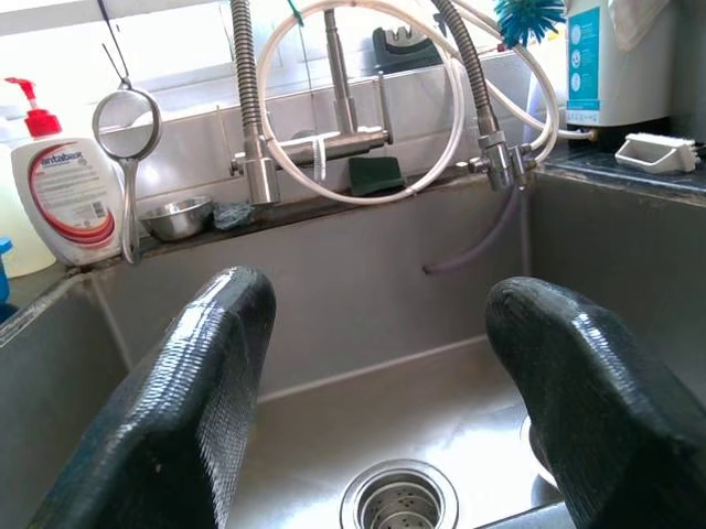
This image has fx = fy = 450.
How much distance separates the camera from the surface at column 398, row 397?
20.8 in
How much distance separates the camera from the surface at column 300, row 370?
22.2 in
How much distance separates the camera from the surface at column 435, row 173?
20.1 in
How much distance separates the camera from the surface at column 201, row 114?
20.1 in
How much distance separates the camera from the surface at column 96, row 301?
18.7 in
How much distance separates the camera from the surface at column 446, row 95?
21.7 in
